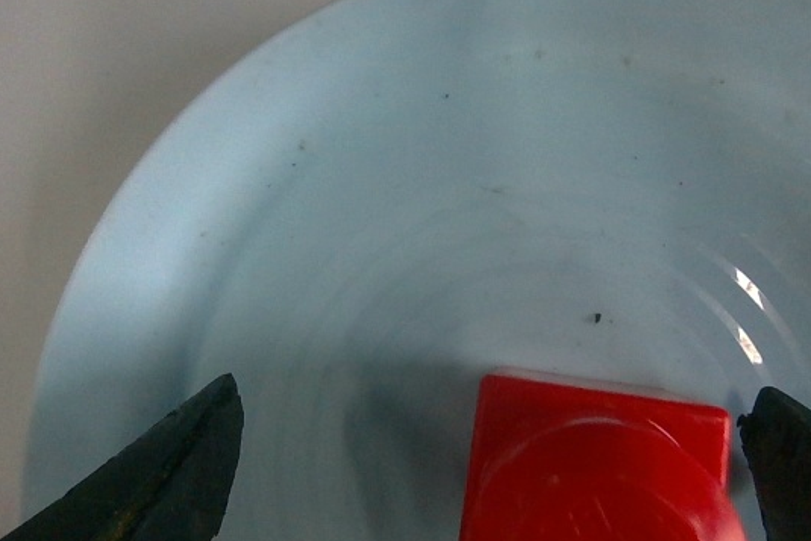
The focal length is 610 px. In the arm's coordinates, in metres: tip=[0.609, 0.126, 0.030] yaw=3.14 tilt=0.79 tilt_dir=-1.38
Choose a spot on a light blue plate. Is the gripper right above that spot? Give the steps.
Light blue plate: at (504, 149)
Where the gripper would land: (491, 397)
Error right in the image ≈ 0.003 m
Error up in the image ≈ 0.046 m
Image right, in the arm's axes = (cos(yaw), sin(yaw)) = (cos(3.14), sin(3.14)) = (-1.000, 0.002)
Image up, in the arm's axes = (-sin(yaw), cos(yaw)) = (-0.002, -1.000)
Move = error right × image right + error up × image up = 0.003 × (-1.000, 0.002) + 0.046 × (-0.002, -1.000) = (-0.003, -0.046) m
Target = tip + move = (0.609, 0.126) + (-0.003, -0.046) = (0.606, 0.080) m
Length of the move = √((-0.003)² + (-0.046)²) = 0.046 m
Lined up (within 0.02 m)? 0.046 ≥ 0.02, so no
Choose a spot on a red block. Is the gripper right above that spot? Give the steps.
Red block: at (598, 505)
Where the gripper would land: (491, 397)
Error right in the image ≈ 0.016 m
Error up in the image ≈ -0.013 m
Image right, in the arm's axes = (cos(yaw), sin(yaw)) = (cos(3.14), sin(3.14)) = (-1.000, 0.002)
Image up, in the arm's axes = (-sin(yaw), cos(yaw)) = (-0.002, -1.000)
Move = error right × image right + error up × image up = 0.016 × (-1.000, 0.002) + (-0.013) × (-0.002, -1.000) = (-0.016, 0.013) m
Target = tip + move = (0.609, 0.126) + (-0.016, 0.013) = (0.593, 0.139) m
Length of the move = √((-0.016)² + 0.013²) = 0.021 m
Lined up (within 0.02 m)? 0.021 ≥ 0.02, so no
